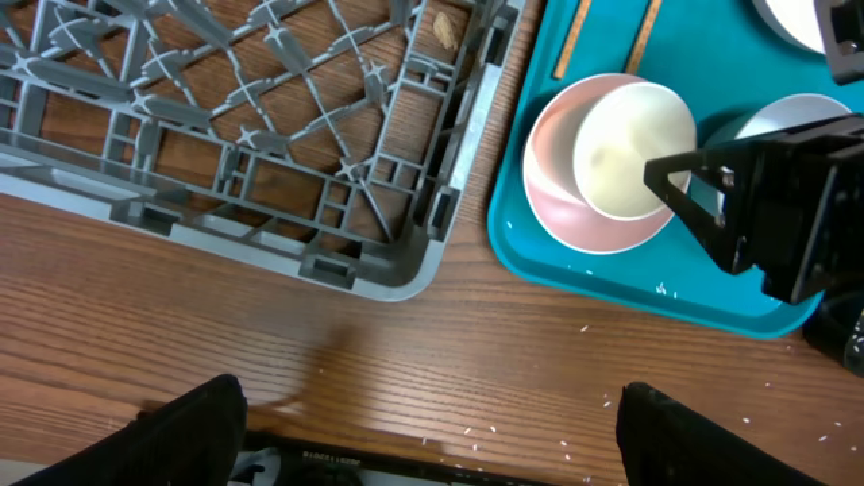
Along the approach axis only, how far from the fingertips to the teal tray @ (718, 56)?
Answer:
296 millimeters
Is the teal tray @ (718, 56) on the left or right of the gripper as seen in the photo?
Answer:
right
